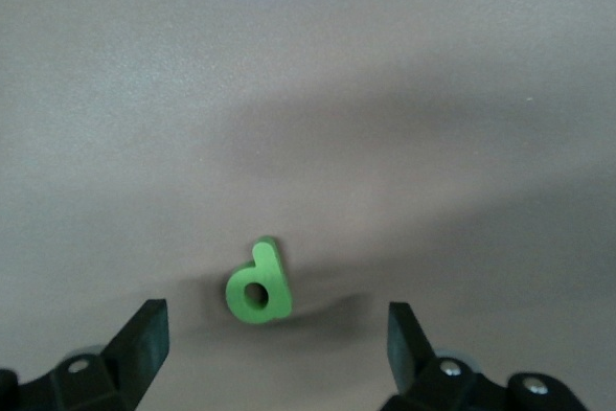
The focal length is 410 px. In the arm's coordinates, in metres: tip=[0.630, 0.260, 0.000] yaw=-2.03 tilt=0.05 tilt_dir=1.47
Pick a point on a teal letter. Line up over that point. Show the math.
Teal letter: at (265, 272)
Where the gripper would land: (281, 314)
Gap right in the image ≈ -0.005 m
Gap up in the image ≈ 0.020 m
Image right, in the arm's axes = (cos(yaw), sin(yaw)) = (cos(-2.03), sin(-2.03)) = (-0.443, -0.896)
Image up, in the arm's axes = (-sin(yaw), cos(yaw)) = (0.896, -0.443)
Move = gap right * image right + gap up * image up = -0.005 * (-0.443, -0.896) + 0.020 * (0.896, -0.443) = (0.020, -0.004) m
Target = tip + move = (0.630, 0.260) + (0.020, -0.004) = (0.650, 0.256) m
Length of the move = sqrt(0.020^2 + (-0.004)^2) = 0.02040 m
Already lined up (within 0.02 m)? 0.02040 >= 0.02, so no
